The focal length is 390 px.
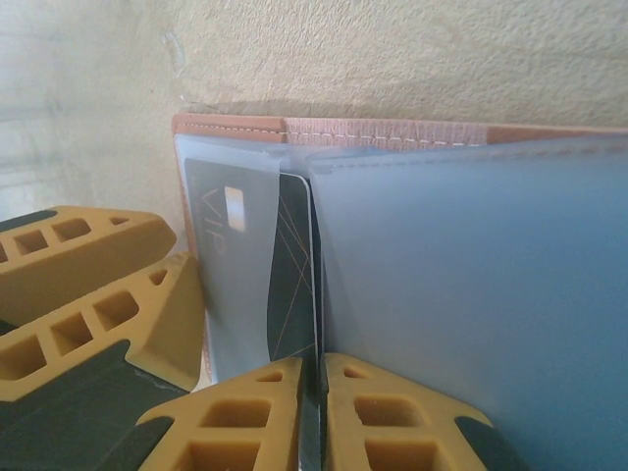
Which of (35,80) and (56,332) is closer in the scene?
(56,332)

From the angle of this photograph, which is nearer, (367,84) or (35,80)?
(367,84)

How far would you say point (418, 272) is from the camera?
0.069 m

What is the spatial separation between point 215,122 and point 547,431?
104 mm

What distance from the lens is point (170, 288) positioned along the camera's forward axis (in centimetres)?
11.2

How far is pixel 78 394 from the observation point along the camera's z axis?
0.289 feet

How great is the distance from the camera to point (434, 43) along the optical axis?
6.3 cm

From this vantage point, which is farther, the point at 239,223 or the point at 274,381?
the point at 239,223

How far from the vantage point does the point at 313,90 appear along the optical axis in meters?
0.083

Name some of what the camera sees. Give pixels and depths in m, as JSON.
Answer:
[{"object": "frosted sleeve", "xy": [241, 343], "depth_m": 0.119}, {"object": "dark credit card", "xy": [292, 275], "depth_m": 0.093}]

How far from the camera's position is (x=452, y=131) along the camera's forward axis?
0.063m

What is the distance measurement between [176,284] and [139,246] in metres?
0.033

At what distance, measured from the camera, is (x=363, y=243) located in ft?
0.250

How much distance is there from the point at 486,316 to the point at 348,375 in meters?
0.033

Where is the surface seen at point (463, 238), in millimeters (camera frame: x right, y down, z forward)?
(25, 1, 62)

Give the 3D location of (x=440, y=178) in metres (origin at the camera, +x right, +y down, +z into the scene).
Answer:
(0.021, -0.009, 0.063)

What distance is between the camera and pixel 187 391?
4.59 inches

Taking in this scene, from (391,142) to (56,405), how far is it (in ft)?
0.299
